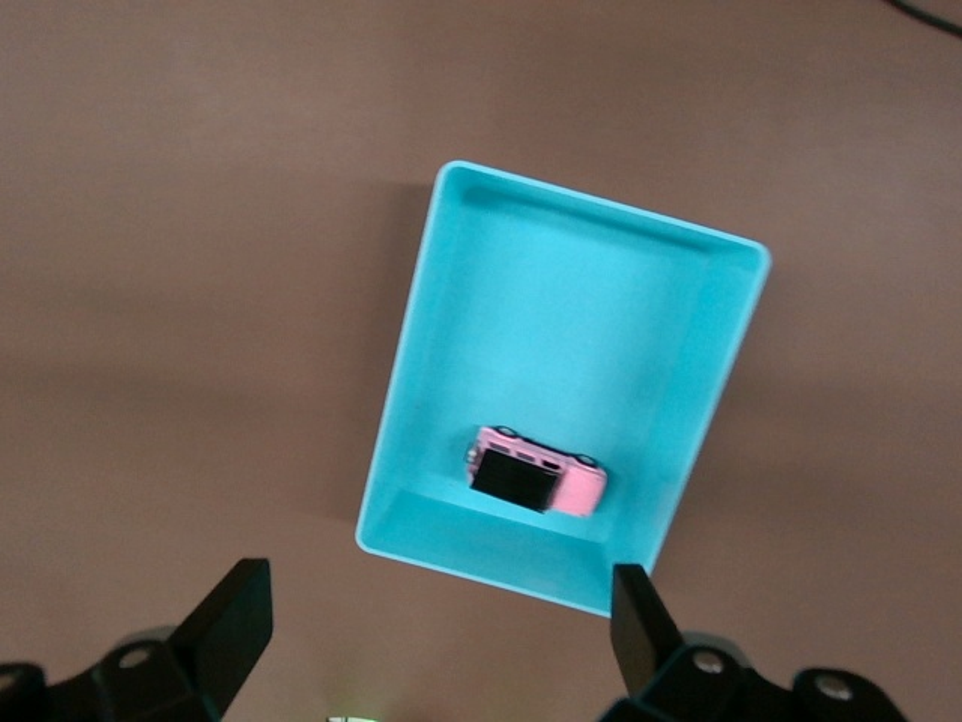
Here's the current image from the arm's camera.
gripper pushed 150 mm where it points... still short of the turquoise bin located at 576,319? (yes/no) Yes.
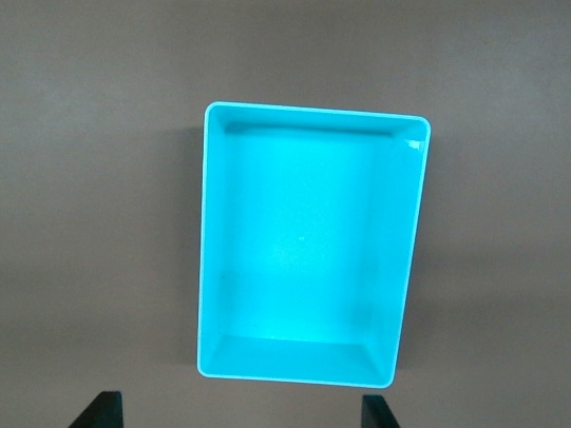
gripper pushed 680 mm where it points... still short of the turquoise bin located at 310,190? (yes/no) No.
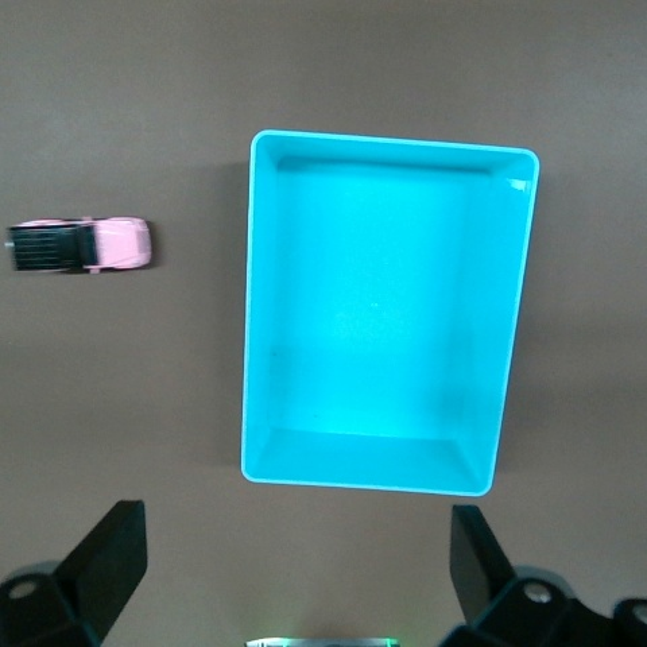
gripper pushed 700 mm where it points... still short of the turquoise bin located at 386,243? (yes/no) No.
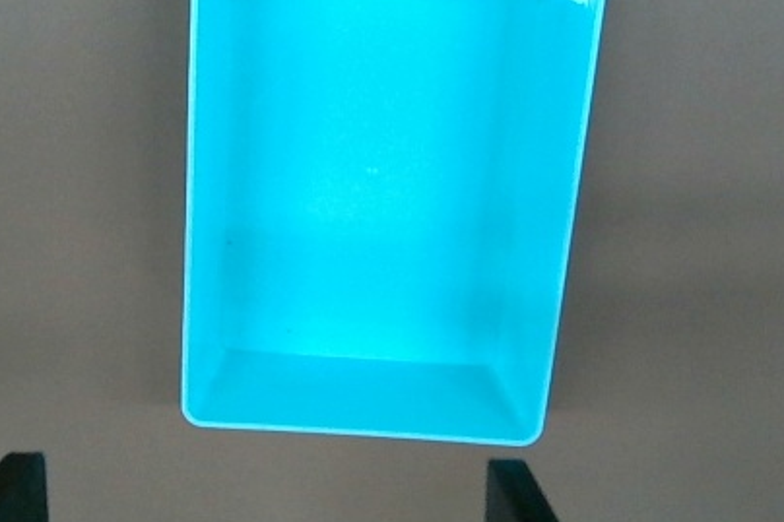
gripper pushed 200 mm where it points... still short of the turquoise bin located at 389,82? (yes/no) Yes.
